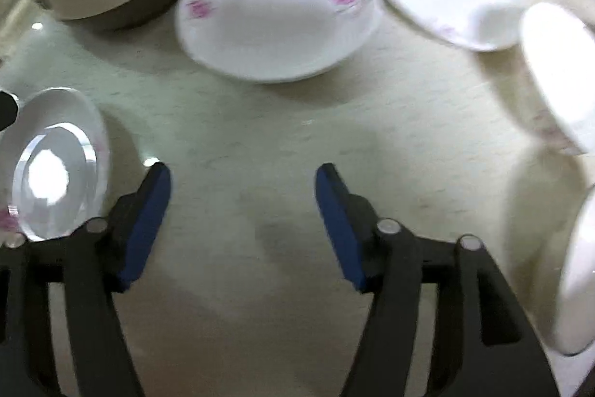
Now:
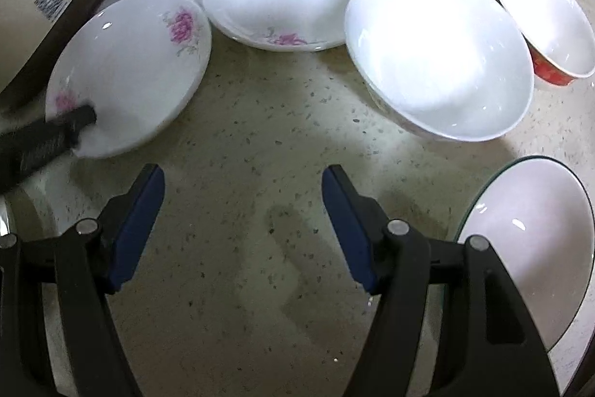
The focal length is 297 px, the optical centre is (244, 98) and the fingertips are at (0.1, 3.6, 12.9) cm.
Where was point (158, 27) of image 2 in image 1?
out of view
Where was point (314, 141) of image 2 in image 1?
[460, 130]
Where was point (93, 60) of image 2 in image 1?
out of view
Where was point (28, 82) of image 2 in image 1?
[150, 4]
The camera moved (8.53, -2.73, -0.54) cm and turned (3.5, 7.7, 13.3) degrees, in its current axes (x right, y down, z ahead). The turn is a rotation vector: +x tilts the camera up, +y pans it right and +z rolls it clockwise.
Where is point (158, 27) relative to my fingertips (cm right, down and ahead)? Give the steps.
Same point in image 1: out of view, so can't triangulate
Estimated depth: about 24.1 cm
Right of the camera: about -7.4 cm
Down from the camera: about -6.1 cm
From the fingertips = (right, down, depth) - fingertips = (-7.4, -6.1, 24.1) - (0.1, 3.6, 12.9) = (-7.5, -9.7, 11.2) cm
If I closed now, would that point be between the fingertips? no
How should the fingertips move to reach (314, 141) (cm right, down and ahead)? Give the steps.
Same point in image 1: (460, 130)
Lens distortion: too large to triangulate
Estimated depth: about 18.4 cm
Right of the camera = (x - centre x) * depth / focal length = (314 - 244) * 18.4 / 297 = 4.3 cm
Down from the camera = (y - centre y) * depth / focal length = (141 - 98) * 18.4 / 297 = 2.7 cm
From the fingertips = (right, down, depth) - fingertips = (4.3, 2.7, 18.4) - (0.1, 3.6, 12.9) = (4.2, -0.9, 5.5) cm
If I closed now, would that point be between the fingertips? no
